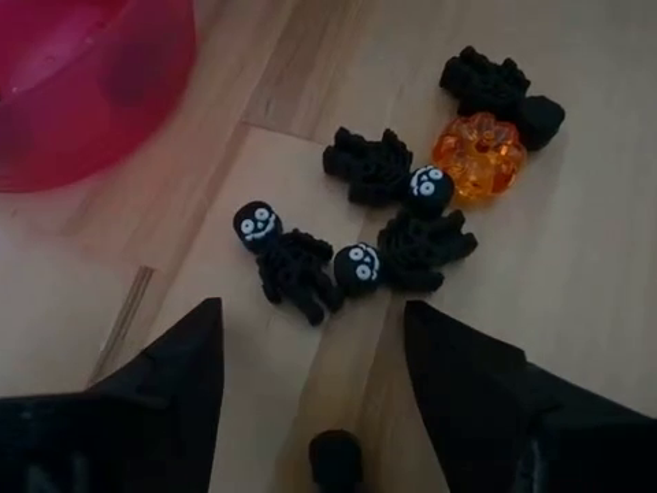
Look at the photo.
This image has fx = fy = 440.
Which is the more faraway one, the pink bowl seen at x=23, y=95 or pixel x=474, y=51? pixel x=474, y=51
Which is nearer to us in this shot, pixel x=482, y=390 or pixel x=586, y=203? pixel x=482, y=390
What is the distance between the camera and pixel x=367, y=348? 4 inches
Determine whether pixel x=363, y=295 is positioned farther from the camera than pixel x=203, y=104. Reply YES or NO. NO
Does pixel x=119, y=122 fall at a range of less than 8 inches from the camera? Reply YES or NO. YES
